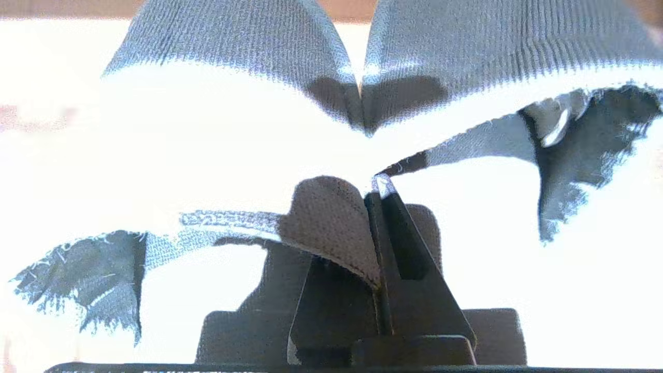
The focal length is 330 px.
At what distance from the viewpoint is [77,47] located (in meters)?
0.440

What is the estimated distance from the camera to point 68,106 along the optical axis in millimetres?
438

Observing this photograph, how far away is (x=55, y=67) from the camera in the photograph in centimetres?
43.8

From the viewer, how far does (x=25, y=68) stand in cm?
43.7

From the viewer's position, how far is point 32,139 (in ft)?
1.435

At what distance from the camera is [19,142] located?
1.433ft

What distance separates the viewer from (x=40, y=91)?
43.7 centimetres

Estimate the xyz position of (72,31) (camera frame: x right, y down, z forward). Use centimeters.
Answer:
(-34.5, -20.5, 44.0)

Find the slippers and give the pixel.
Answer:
[243,46]

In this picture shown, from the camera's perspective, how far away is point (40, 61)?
1.436 feet

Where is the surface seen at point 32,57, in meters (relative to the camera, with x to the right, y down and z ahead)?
(-0.395, -0.170, 0.438)
